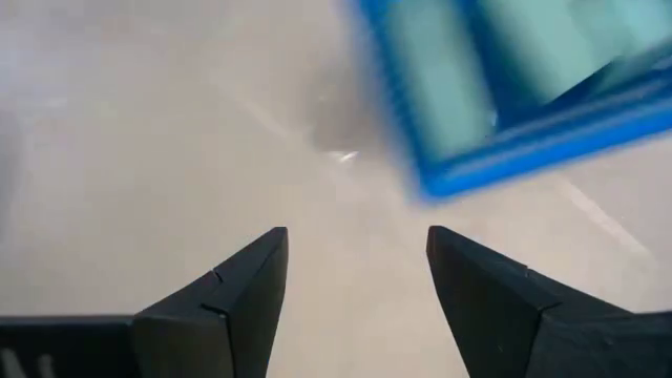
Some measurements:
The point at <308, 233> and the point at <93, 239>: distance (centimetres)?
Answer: I get 17.2 cm.
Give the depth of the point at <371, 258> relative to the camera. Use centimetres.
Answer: The camera is 24.2 cm from the point at <371, 258>.
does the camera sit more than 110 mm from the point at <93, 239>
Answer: Yes.
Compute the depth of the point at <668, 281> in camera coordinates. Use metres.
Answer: Estimated at 0.219 m.
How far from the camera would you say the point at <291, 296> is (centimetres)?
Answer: I'd estimate 25.8 cm.
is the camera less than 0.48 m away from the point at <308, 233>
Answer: Yes.
